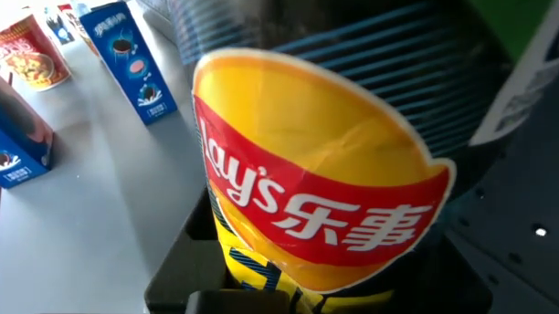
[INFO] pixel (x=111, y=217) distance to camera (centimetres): 30.8
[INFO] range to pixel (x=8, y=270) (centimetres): 28.1
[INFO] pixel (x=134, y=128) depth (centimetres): 40.9
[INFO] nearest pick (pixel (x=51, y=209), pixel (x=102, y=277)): pixel (x=102, y=277)
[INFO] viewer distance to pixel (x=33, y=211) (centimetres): 33.4
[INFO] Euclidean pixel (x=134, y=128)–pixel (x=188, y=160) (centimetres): 12.1
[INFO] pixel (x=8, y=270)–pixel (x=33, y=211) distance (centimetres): 7.3
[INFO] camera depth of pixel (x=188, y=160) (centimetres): 34.6
